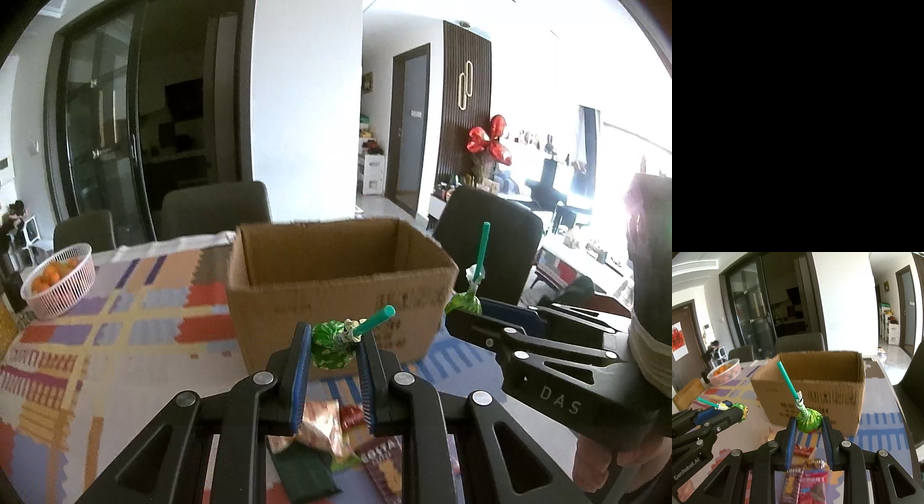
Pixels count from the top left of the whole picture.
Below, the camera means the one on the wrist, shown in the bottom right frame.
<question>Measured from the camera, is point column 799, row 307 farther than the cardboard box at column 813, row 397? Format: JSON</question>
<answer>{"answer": true}</answer>
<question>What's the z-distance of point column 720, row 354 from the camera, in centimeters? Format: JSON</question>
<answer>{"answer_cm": 197.8}</answer>
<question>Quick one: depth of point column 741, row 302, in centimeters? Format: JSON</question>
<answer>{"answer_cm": 159.4}</answer>
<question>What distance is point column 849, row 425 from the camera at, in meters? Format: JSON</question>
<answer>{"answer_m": 0.222}</answer>
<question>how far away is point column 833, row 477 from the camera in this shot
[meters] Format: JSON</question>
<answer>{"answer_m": 0.177}</answer>
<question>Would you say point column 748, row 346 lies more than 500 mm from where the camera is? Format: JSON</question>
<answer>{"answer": true}</answer>
